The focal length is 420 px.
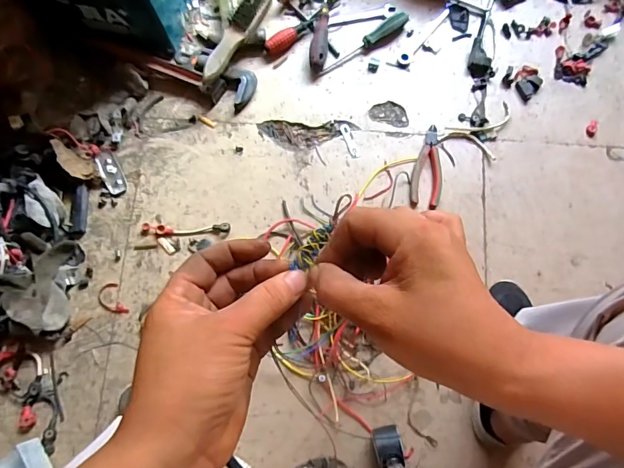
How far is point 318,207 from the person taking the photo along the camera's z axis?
716mm

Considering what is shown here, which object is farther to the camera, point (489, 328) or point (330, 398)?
point (330, 398)

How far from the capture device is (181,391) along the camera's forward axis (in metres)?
0.199

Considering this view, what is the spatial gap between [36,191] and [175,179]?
8.24 inches

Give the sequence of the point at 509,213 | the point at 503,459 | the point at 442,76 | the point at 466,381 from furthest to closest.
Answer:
the point at 442,76 > the point at 509,213 > the point at 503,459 > the point at 466,381

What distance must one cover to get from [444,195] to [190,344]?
1.940 feet

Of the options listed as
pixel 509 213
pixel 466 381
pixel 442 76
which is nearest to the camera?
pixel 466 381

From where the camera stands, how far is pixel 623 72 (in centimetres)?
76.6

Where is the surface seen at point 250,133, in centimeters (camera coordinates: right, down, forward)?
(-10.7, -17.7, 75.9)

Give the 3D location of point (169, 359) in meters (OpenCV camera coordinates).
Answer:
(-0.070, 0.062, 0.208)

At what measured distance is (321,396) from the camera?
2.077 ft

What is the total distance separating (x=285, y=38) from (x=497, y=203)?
0.480m

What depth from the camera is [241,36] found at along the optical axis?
75.0 cm

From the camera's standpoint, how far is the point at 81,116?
0.749 meters

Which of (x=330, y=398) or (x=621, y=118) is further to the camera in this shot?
(x=621, y=118)

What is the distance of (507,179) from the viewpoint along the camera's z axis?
2.363ft

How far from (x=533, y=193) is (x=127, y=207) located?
694 mm

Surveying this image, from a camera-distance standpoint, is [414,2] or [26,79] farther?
[414,2]

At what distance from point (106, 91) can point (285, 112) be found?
323 mm

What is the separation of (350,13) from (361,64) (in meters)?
0.105

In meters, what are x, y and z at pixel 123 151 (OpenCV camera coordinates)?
(-0.326, -0.143, 0.757)

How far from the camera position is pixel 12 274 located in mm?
645

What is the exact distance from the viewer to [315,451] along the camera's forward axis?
63.0 centimetres
